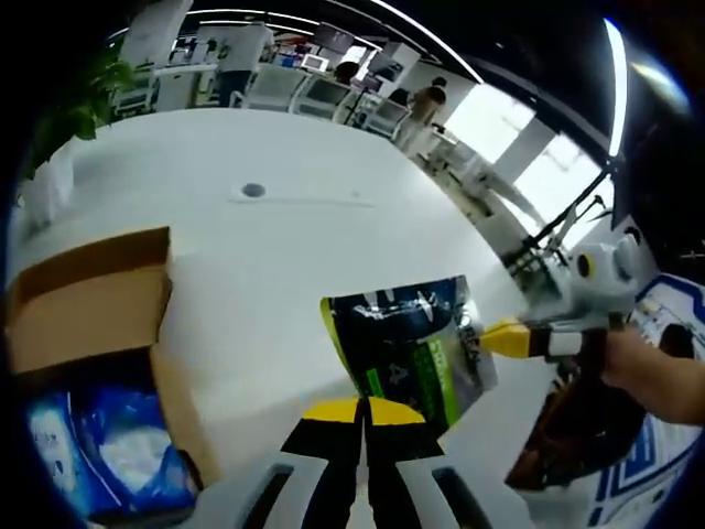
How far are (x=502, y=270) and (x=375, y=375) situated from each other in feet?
2.22

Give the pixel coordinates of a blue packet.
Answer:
(105, 440)

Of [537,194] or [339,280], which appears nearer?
[339,280]

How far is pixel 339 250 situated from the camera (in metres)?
0.34

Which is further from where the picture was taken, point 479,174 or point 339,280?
point 479,174

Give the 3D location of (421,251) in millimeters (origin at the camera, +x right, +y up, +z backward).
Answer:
(114, 66, -451)

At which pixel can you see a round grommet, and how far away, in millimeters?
(253, 190), 340 millimeters

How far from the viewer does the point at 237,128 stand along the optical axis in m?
0.46

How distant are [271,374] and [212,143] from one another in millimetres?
509

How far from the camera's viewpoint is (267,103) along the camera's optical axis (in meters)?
1.37

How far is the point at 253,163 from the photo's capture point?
386mm

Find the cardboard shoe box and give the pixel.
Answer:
[94,314]

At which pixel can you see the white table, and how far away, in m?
(264, 254), 0.280 m

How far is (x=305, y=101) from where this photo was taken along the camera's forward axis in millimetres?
1628

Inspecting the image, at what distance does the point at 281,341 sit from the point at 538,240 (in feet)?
3.34

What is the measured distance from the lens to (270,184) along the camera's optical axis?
368 millimetres

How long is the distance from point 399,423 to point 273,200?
0.37 meters

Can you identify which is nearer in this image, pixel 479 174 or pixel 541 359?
pixel 541 359

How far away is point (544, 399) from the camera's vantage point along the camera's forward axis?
38.2 centimetres

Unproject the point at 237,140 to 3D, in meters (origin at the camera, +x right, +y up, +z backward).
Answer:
(-0.303, 0.346, -0.419)

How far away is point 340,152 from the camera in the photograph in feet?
1.95
